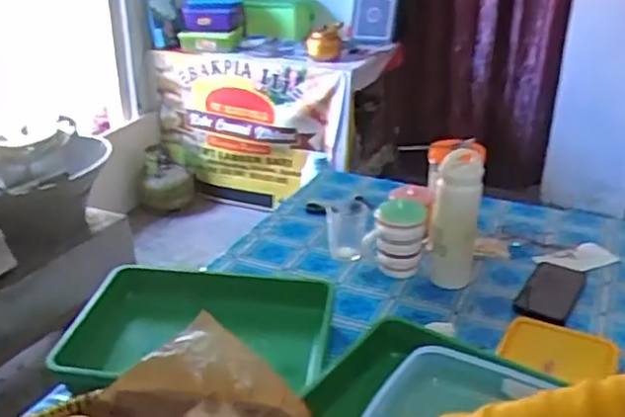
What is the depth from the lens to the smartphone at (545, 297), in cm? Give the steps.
Opposite edges: (522, 286), (577, 302)
Physical size parallel to the image plane ≈ 9.2 cm
Size in pixels = √((577 − 522)² + (302 − 286)²) = 57 px
Focal length ≈ 650 px
Distance from the camera = focal length × physical size ÷ size in pixels = 650 × 9.2 ÷ 57 = 104.9 cm
